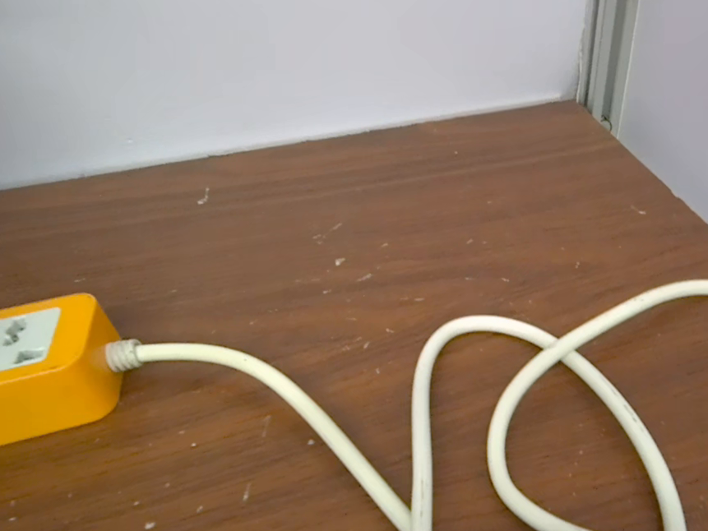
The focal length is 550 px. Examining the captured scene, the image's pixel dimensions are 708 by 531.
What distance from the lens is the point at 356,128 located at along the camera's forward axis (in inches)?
19.26

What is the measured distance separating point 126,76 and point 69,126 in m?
0.06

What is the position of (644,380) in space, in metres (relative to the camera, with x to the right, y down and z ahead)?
(0.130, 0.047, 0.224)

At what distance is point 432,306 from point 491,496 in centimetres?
11.2

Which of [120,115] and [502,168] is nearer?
[502,168]

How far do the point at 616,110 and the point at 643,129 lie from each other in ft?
0.11

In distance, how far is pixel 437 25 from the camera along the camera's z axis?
0.45 m

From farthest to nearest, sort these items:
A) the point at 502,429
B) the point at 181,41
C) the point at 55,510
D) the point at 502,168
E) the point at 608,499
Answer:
the point at 181,41, the point at 502,168, the point at 55,510, the point at 502,429, the point at 608,499

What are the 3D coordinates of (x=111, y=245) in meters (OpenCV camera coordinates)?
(-0.153, -0.009, 0.401)

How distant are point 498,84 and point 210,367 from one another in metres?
0.34

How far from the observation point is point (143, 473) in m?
0.24

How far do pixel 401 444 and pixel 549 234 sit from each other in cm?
16.8

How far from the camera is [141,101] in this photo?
1.542ft

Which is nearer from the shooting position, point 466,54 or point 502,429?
point 502,429

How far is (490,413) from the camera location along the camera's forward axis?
0.742 feet

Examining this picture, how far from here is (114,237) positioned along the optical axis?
0.41m

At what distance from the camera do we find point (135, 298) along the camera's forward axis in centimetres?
34.5

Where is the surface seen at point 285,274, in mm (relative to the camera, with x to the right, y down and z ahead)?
(-36, 7, 340)

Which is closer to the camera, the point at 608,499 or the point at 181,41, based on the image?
the point at 608,499

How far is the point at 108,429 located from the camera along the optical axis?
0.870 feet

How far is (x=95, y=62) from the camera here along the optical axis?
455 millimetres

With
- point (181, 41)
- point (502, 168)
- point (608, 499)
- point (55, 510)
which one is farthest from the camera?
point (181, 41)

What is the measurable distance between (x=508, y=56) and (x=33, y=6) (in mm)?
342
